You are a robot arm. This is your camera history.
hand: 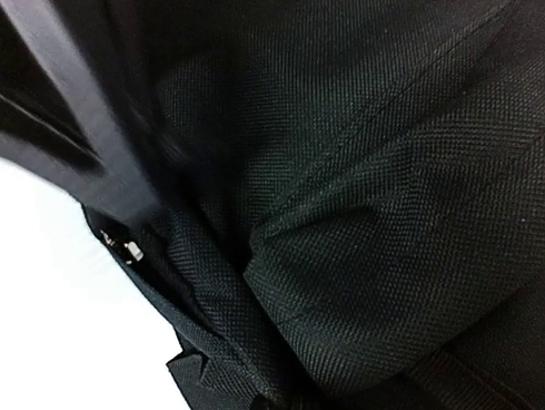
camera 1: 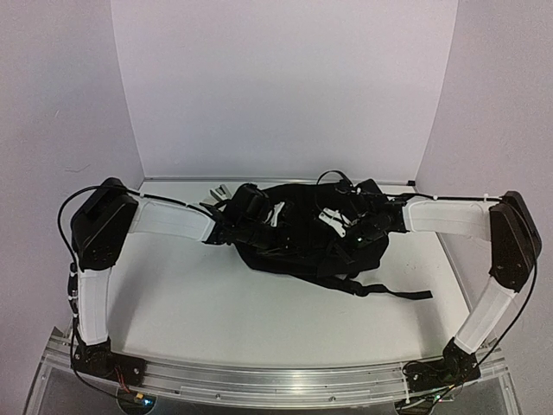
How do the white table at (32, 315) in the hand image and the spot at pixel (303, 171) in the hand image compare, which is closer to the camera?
spot at pixel (303, 171) in the hand image
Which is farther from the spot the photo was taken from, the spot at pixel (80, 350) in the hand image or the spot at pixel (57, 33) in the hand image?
spot at pixel (80, 350) in the hand image
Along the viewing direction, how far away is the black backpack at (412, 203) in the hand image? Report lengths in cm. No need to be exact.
10
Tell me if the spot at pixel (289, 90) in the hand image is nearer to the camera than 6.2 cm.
no
